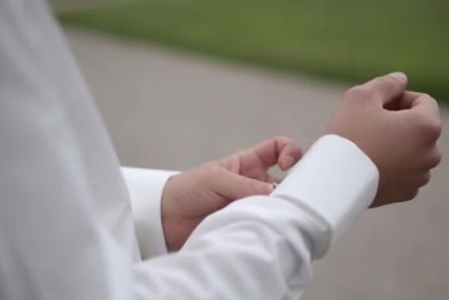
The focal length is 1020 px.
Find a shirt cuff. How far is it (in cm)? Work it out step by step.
Pixel: (332, 183)
Edges: (272, 195), (374, 164)
Apparent size = √((374 − 272)² + (195 − 164)²) = 107 px
Actual size ≈ 8.0 cm
Depth = focal length × actual size ÷ apparent size = 1020 × 8.0 ÷ 107 = 76.3 cm
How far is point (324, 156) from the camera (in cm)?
77.8
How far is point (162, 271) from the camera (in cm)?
72.1
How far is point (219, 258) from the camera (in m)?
0.717
